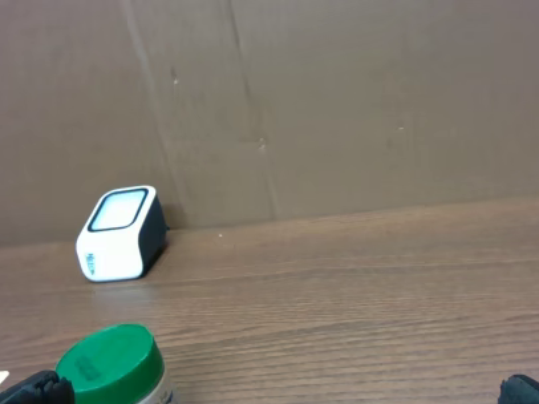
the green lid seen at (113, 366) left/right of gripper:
left
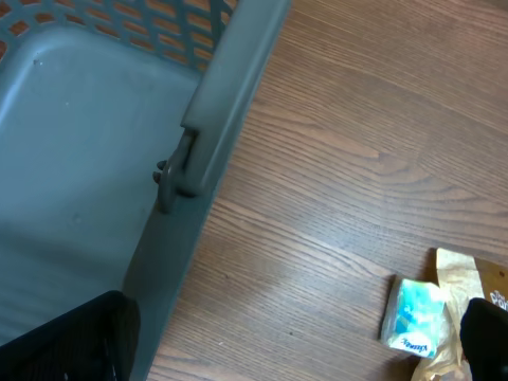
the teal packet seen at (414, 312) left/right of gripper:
right
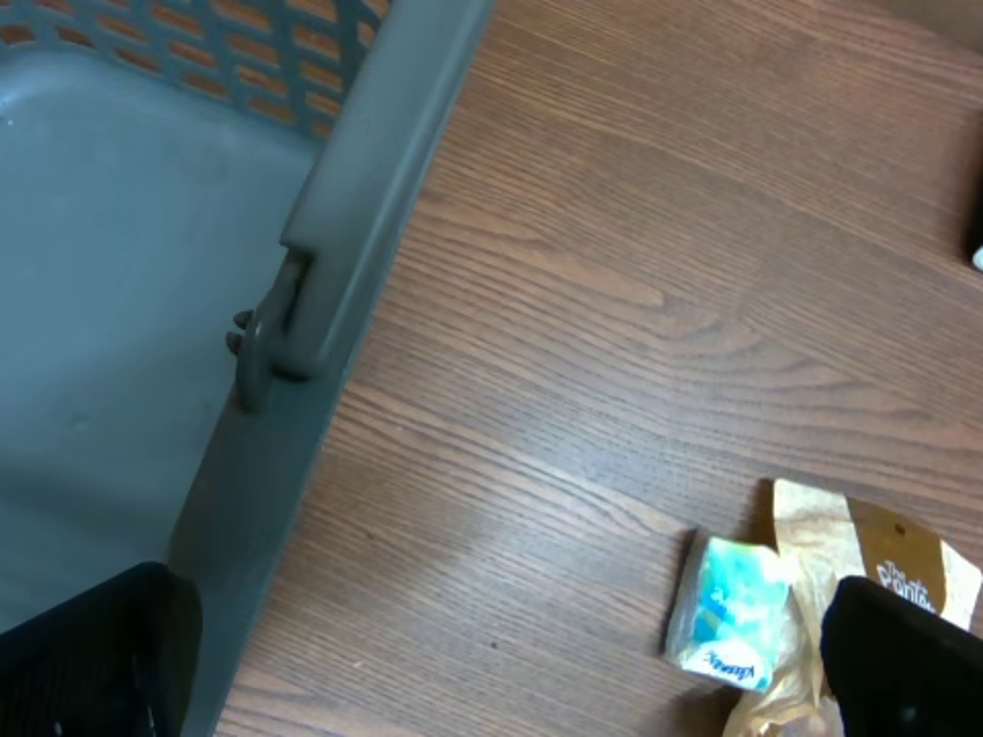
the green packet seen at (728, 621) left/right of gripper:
right
